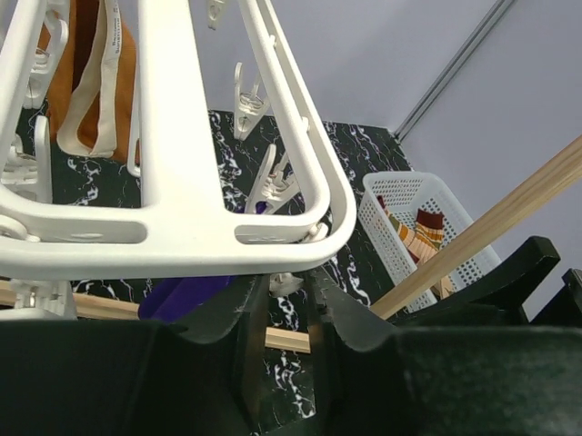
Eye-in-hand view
Ranking the spot at pixel (276,81) and the spot at pixel (318,73) by distance from the camera, which comes out farther? -> It's the spot at pixel (318,73).
Using depth, how far is the spot at pixel (322,259) from the spot at pixel (324,172)? -> My estimate is 47 millimetres.
Quick one: depth of the spot at pixel (324,172)? -> 162 millimetres.
